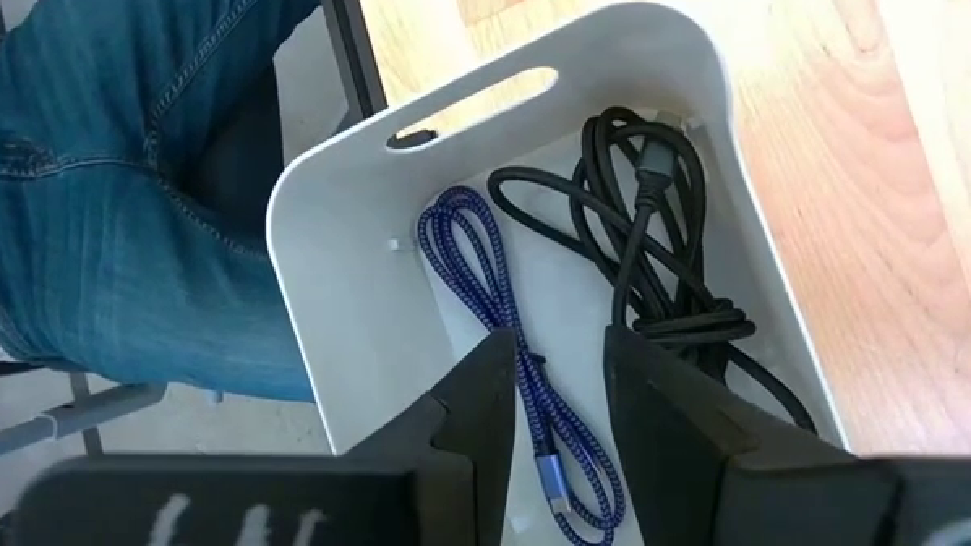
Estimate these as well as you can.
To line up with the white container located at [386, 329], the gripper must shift left.
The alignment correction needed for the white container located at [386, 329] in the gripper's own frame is 55 mm to the left and 37 mm down.
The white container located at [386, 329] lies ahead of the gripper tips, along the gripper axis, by 75 mm.
